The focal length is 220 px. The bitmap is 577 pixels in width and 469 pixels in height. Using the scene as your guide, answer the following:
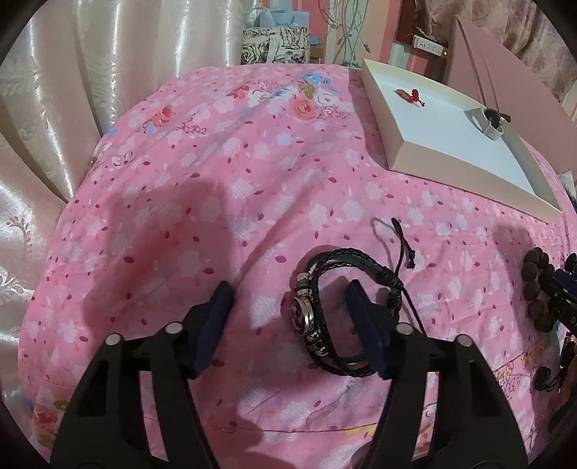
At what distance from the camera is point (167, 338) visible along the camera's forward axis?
67 mm

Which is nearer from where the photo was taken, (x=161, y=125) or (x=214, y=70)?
(x=161, y=125)

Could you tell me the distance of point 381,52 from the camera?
687 mm

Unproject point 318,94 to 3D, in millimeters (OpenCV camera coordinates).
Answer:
(35, -156, 222)

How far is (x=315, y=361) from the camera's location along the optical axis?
3.88 inches

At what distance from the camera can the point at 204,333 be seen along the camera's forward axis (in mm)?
78

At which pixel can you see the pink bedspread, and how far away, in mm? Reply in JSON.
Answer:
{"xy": [216, 180], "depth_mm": 135}

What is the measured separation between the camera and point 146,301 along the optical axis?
0.106m

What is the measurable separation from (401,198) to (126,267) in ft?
0.633

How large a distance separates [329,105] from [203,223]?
7.36 inches

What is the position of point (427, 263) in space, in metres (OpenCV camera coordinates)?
(0.094, 0.023, 0.129)

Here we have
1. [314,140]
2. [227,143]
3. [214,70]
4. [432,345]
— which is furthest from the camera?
[214,70]

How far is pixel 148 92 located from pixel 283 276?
38.0 centimetres

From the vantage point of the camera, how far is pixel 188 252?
0.123 metres

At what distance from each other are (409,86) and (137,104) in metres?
0.422

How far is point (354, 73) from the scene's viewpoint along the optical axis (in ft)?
0.924

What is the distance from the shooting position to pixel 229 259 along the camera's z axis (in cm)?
12.4
